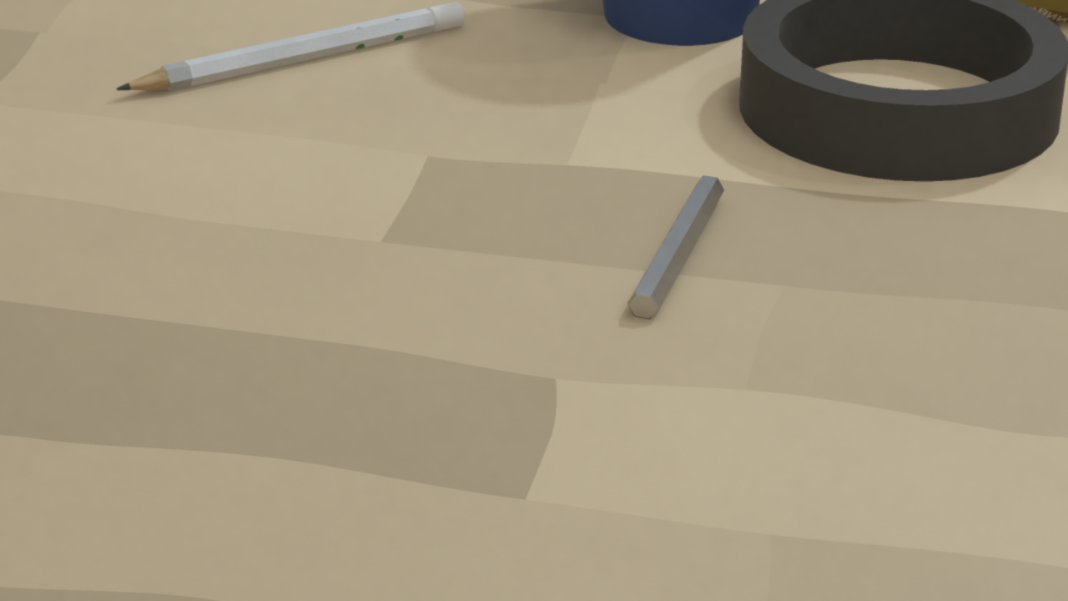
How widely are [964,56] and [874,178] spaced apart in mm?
85

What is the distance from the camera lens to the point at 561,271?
629mm

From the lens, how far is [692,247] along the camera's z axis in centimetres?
63.4

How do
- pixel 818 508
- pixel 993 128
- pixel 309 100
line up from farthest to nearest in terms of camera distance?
pixel 309 100
pixel 993 128
pixel 818 508

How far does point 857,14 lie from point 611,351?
0.200m

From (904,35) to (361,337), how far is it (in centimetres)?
23.9

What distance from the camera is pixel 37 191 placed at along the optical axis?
668mm

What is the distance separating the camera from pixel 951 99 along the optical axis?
66.9 cm

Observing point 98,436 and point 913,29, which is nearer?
point 98,436

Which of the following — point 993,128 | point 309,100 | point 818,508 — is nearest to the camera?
point 818,508

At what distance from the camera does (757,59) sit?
2.276 feet

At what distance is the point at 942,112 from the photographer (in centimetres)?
66.7

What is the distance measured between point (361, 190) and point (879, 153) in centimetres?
14.8

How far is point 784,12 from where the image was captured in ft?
2.375

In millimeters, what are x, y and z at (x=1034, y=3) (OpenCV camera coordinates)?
(164, -98, 776)

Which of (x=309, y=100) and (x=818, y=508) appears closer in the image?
(x=818, y=508)

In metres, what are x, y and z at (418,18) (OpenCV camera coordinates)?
(-0.037, -0.091, 0.762)

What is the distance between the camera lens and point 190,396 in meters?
0.574

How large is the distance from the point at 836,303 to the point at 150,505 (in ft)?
0.625

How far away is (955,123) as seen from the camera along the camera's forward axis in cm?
66.9

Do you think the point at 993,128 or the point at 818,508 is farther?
the point at 993,128

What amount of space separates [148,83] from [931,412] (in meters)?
0.279

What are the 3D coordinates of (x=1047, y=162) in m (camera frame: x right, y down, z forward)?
(0.150, -0.040, 0.689)
